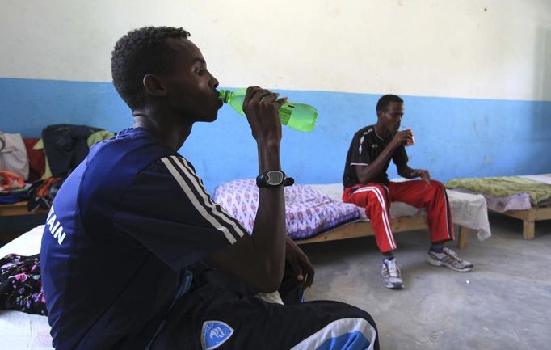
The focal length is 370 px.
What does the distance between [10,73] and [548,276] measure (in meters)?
3.79

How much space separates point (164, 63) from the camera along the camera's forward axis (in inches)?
31.6

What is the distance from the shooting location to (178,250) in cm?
61

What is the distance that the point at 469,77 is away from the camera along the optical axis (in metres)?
3.95

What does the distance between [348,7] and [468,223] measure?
2170 millimetres

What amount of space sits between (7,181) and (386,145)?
2456 mm

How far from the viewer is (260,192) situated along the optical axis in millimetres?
792

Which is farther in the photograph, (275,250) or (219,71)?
(219,71)

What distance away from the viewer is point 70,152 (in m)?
2.53

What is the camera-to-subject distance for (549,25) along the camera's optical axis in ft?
13.9

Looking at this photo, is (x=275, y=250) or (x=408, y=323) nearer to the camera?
(x=275, y=250)

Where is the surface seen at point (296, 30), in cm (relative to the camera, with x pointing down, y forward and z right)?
(-129, 326, 18)

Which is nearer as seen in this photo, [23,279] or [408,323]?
[23,279]

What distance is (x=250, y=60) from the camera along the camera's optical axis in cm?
316

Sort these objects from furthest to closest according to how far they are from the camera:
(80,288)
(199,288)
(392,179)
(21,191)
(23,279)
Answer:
(392,179) > (21,191) > (23,279) > (199,288) > (80,288)

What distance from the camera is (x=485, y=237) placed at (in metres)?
2.57

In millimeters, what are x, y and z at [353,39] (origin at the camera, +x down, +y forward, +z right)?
(-1282, 3457, 736)

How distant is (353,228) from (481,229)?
3.15 ft

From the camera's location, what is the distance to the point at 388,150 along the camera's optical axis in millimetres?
2174

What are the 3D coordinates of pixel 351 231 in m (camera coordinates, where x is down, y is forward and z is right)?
(0.37, 2.36, 0.49)

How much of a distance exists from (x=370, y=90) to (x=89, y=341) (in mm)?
3358

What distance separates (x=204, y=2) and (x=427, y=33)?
225 centimetres

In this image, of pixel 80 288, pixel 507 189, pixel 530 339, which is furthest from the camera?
pixel 507 189
